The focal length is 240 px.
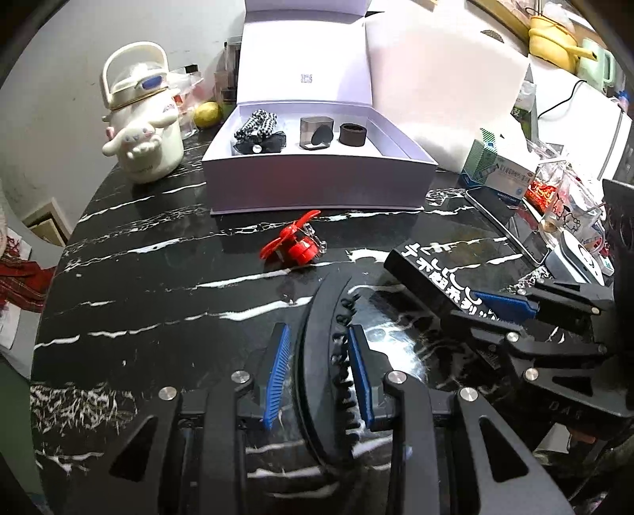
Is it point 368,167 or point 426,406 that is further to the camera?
point 368,167

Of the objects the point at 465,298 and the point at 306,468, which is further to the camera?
the point at 465,298

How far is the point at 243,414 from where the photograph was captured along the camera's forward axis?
0.214 ft

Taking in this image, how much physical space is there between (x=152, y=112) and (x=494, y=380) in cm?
41.0

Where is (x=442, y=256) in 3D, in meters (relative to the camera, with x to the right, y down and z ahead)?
(0.117, -0.011, 0.202)

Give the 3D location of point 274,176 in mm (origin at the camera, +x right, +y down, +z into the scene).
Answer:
(-36, -79, 197)

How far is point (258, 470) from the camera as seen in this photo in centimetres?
9.3

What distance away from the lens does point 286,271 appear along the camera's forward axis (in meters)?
0.18

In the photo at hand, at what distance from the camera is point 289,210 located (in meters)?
0.23

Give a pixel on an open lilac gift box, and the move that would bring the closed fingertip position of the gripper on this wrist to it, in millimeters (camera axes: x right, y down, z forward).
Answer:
(317, 182), offset (2, -111, 77)

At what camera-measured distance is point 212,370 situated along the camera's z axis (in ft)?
0.42

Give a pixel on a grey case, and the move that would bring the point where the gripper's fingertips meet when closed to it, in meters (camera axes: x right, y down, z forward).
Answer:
(316, 133), offset (0.001, -0.216, 0.161)

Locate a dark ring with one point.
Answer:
(353, 135)

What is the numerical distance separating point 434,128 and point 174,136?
370mm

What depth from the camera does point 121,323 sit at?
0.14 m

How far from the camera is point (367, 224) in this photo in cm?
22.0

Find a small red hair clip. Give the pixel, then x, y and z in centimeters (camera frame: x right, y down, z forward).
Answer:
(295, 246), at (-1.4, -1.5, 16.8)

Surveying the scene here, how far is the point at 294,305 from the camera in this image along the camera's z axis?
0.531 ft

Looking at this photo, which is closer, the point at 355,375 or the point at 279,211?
the point at 355,375

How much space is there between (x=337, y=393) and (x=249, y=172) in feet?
0.58

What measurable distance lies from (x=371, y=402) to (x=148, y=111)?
0.32 metres

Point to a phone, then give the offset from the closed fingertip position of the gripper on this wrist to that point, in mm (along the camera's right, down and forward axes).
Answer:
[503, 218], offset (250, -101, 118)

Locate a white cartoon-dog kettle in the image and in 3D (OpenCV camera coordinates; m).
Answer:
(143,131), at (-0.189, -0.149, 0.184)
